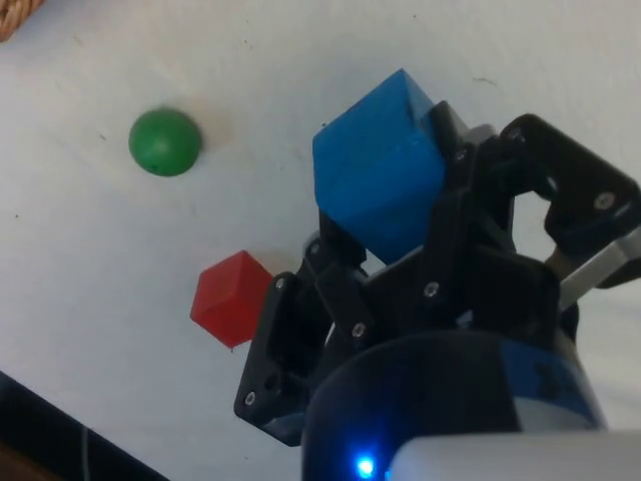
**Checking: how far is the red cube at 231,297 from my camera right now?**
approximately 18.2 inches

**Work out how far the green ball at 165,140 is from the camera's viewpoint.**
approximately 14.9 inches

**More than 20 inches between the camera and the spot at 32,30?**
no

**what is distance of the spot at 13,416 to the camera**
approximately 29.3 inches

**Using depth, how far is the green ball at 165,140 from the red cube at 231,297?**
approximately 5.3 inches

